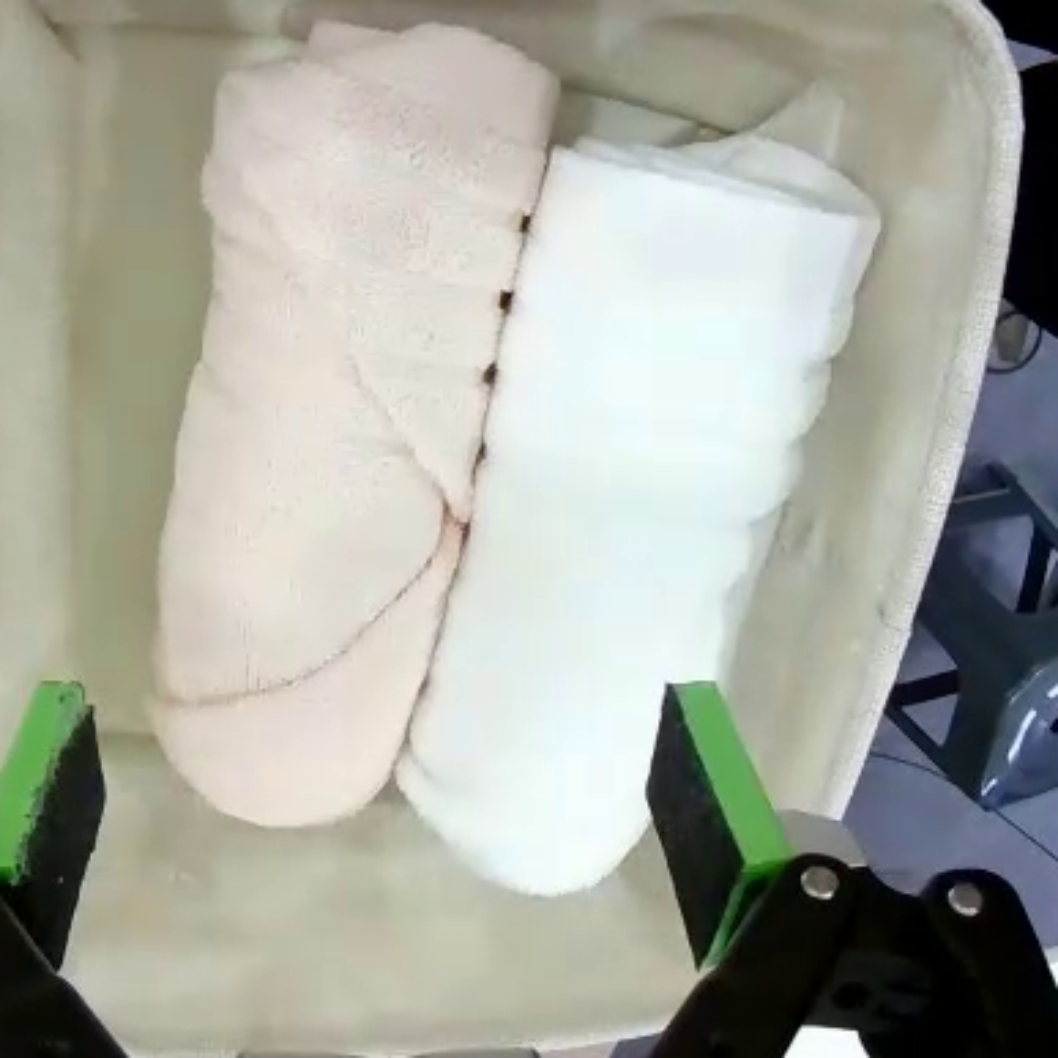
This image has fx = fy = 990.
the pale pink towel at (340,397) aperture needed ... 7.1 cm
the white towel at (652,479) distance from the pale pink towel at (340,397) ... 7.3 cm
